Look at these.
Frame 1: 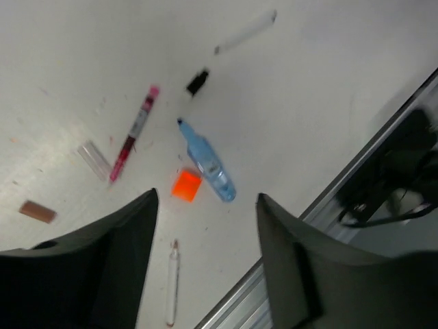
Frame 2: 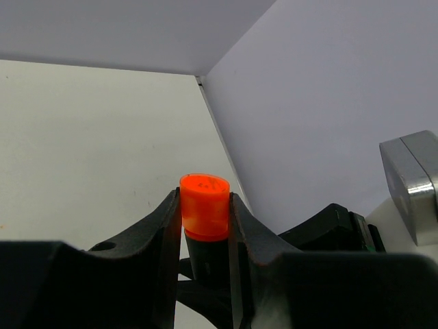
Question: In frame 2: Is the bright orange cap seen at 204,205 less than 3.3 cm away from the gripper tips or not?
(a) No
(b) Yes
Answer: (b) Yes

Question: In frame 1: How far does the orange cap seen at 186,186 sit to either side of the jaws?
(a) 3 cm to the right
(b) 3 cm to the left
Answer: (b) 3 cm to the left

